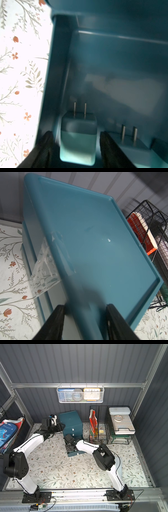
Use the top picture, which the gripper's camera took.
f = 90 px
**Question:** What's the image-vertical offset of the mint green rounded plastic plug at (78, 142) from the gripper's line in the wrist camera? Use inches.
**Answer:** down: 0.3

